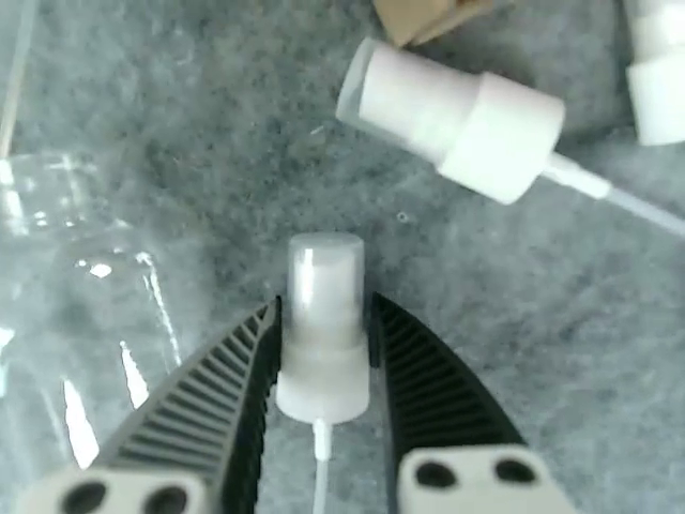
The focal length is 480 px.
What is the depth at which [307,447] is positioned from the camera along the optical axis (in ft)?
0.464

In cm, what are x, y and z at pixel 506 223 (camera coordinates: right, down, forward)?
(4.1, -1.0, 12.0)

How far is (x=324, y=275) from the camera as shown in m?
0.116

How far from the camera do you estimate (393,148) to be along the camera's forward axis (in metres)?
0.117

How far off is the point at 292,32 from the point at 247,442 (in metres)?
0.089

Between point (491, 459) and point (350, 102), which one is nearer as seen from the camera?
point (491, 459)

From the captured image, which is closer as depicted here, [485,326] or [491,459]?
[491,459]

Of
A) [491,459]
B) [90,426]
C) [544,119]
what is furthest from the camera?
[90,426]

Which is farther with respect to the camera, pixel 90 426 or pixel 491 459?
pixel 90 426

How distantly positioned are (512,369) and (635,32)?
0.085 m

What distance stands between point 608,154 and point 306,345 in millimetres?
87

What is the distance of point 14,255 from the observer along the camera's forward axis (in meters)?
0.121

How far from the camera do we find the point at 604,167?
117mm

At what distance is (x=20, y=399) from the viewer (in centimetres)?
13.5

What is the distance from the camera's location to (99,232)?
0.123 metres

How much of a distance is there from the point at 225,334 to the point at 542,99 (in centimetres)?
8.8

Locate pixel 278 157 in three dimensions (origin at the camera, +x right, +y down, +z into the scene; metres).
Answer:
(-0.016, -0.026, 0.119)

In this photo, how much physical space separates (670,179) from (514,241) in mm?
39

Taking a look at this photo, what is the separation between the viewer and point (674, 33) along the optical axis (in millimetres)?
98

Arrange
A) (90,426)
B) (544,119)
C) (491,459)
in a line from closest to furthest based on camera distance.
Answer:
(491,459) < (544,119) < (90,426)

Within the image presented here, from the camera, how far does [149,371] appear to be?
0.133 meters

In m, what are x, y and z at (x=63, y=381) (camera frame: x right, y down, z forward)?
(-0.077, 0.033, 0.133)

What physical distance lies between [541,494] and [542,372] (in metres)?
0.066
